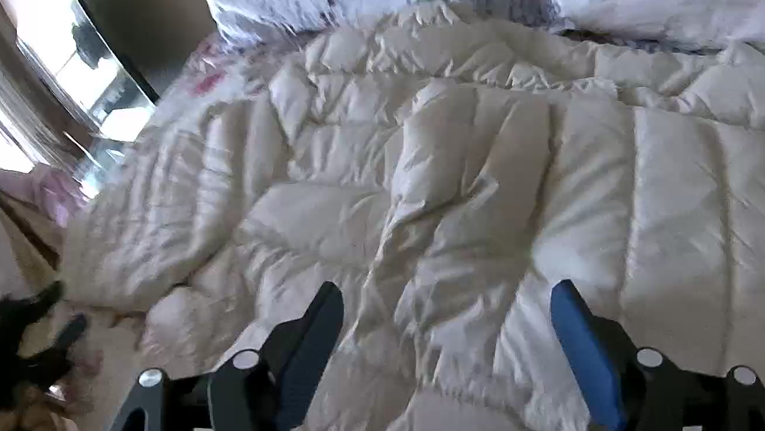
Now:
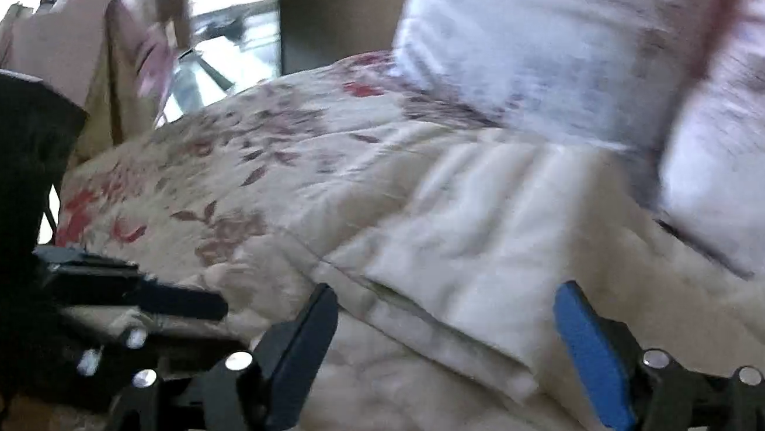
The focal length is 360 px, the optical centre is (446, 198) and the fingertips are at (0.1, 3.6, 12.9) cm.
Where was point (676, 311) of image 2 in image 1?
[623, 146]
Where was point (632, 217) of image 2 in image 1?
[520, 48]
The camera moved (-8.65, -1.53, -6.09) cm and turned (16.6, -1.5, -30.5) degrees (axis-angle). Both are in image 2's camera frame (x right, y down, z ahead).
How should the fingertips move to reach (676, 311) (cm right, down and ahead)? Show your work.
Same point in image 1: (623, 146)
Lens distortion: too large to triangulate
Depth by eye ≈ 19.5 cm
Right of the camera ≈ 15.3 cm
Down from the camera ≈ 7.5 cm
Offset = (right, down, depth) - fingertips = (15.3, 7.5, 19.5) - (0.1, 3.6, 12.9) = (15.2, 3.9, 6.6) cm
Between the fingers? no
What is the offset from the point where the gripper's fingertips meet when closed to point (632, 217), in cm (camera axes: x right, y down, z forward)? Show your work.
Same point in image 1: (520, 48)
Lens distortion: too large to triangulate
Depth by eye ≈ 29.2 cm
Right of the camera ≈ 16.7 cm
Down from the camera ≈ 1.7 cm
Offset = (right, down, depth) - fingertips = (16.7, 1.7, 29.2) - (0.1, 3.6, 12.9) = (16.6, -1.9, 16.3) cm
Between the fingers? no
